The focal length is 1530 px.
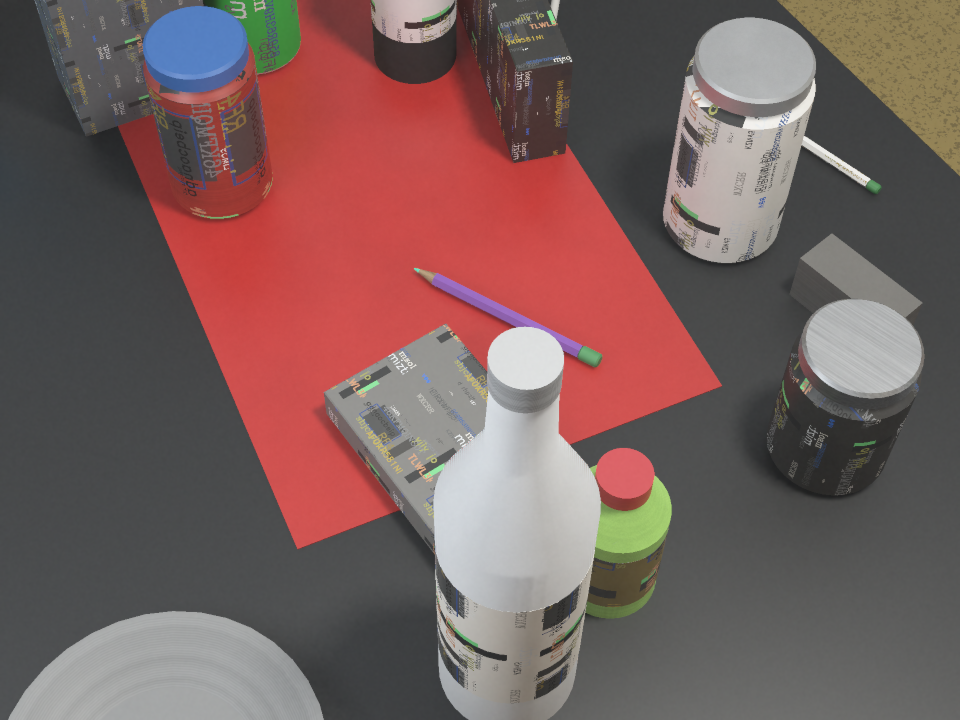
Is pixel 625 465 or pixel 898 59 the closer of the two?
pixel 625 465

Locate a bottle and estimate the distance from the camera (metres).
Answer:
[627,534], 0.793 metres

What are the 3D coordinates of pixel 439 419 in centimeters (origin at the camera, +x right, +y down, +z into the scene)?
(-2.4, 3.5, 90.6)

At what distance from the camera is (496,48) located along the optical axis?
1.031m

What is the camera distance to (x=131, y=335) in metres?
0.971

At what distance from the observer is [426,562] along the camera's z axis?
2.894 feet

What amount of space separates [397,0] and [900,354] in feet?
1.387

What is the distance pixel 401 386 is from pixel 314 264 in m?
0.131

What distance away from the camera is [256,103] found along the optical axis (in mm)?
964

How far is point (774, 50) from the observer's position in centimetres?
90.5

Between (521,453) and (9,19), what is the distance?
2.253ft

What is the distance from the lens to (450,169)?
1051mm

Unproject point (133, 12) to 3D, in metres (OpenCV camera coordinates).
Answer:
(-0.227, -0.228, 1.000)

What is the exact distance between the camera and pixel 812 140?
107.1 centimetres

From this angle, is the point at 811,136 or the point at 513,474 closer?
the point at 513,474

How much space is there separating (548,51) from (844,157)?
9.00 inches

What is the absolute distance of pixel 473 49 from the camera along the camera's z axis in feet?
3.651

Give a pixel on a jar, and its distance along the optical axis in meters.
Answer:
(738, 138), 0.904 meters

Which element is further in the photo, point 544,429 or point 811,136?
point 811,136
